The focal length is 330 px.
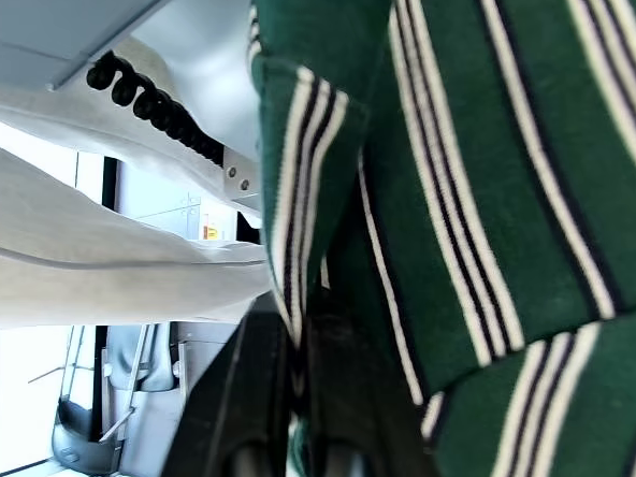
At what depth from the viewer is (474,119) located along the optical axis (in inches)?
3.63

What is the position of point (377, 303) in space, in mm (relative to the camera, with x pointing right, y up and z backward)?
(17, -19, -93)

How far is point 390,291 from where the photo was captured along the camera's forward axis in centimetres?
9.3

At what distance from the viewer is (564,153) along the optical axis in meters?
0.089

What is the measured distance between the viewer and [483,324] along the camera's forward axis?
85 millimetres

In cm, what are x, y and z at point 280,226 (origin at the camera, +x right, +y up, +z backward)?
(-0.8, 0.3, -6.8)

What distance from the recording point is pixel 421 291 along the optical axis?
89mm

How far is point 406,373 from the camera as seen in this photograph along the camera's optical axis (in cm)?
9.0

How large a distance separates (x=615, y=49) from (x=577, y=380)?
0.087m

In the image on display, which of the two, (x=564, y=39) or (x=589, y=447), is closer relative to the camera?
(x=589, y=447)

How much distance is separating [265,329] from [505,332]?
0.062 meters

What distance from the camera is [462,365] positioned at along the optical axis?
85 mm

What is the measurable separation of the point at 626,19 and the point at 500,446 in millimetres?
116

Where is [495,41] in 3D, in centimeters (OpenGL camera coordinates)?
(5.1, 5.6, -9.7)

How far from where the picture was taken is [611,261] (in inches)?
3.10

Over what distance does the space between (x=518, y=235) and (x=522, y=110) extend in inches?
1.39

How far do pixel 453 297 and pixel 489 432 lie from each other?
0.035m

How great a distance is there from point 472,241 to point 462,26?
0.063 meters

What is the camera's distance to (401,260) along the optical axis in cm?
9.3
